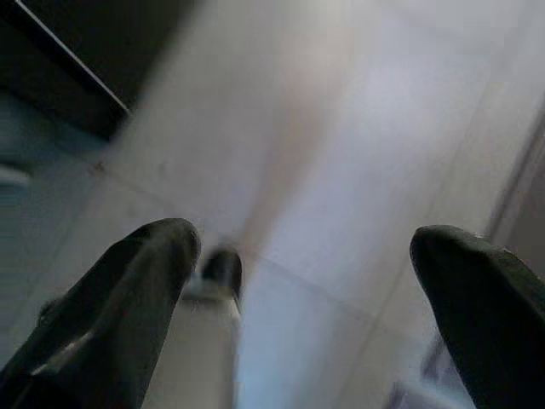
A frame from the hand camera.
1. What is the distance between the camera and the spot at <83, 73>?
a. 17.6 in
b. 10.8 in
a.
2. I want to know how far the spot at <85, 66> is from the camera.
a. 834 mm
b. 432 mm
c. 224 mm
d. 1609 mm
b.
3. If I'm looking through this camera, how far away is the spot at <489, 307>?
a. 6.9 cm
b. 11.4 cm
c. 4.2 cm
a.
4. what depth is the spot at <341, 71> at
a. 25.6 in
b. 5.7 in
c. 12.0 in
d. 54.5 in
a.
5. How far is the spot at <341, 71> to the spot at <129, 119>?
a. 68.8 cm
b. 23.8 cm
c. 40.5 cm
c.
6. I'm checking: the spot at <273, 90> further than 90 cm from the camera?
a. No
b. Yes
a.
